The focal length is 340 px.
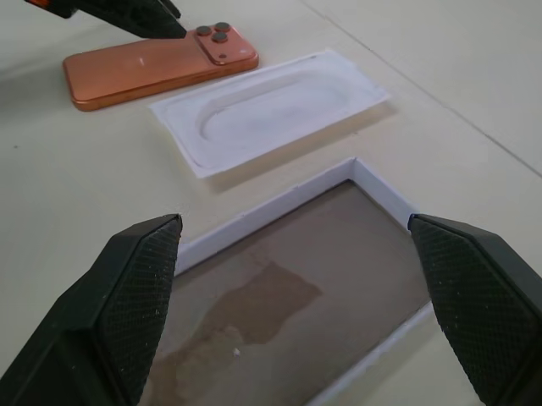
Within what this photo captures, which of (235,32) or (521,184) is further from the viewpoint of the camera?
(235,32)

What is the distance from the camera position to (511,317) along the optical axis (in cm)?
6.1

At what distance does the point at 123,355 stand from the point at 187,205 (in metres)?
0.155

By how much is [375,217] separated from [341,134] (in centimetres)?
8.0

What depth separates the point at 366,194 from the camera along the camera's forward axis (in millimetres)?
217

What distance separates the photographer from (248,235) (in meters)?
0.198

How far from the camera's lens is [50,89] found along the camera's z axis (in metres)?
0.294

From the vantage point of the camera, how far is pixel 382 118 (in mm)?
267

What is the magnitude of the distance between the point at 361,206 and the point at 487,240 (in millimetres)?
138

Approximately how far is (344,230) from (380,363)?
2.97 inches

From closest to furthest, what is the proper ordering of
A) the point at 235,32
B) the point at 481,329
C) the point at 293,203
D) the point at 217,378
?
the point at 481,329 → the point at 217,378 → the point at 293,203 → the point at 235,32

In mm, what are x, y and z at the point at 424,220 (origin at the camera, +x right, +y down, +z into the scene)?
(45, 5, 94)

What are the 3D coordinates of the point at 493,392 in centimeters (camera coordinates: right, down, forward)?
(4.5, 3.7, 6.5)

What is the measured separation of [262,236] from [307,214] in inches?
1.25

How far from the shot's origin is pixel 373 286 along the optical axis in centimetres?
17.7

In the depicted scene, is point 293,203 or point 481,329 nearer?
point 481,329

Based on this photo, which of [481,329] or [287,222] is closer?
[481,329]

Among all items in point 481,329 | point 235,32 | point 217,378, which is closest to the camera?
point 481,329

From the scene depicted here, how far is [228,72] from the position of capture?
0.299 metres

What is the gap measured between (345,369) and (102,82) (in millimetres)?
277

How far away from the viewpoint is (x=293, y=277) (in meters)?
0.182

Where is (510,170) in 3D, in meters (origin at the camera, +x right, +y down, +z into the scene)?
(0.171, -0.023, 0.232)

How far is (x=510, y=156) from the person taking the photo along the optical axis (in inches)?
9.49
